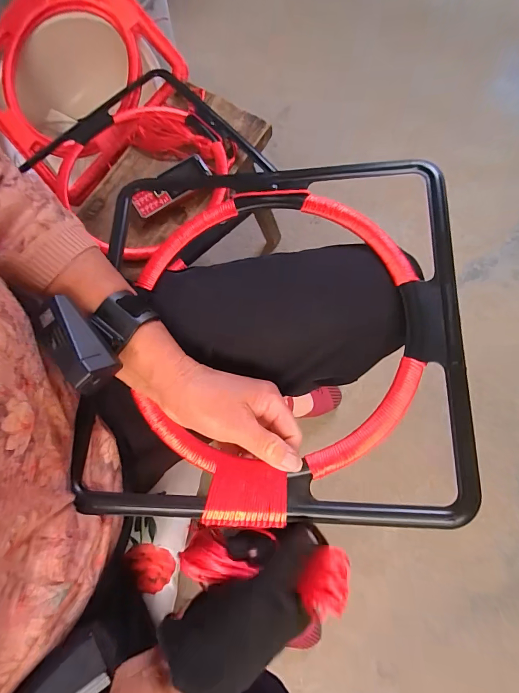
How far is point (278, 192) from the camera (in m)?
0.305
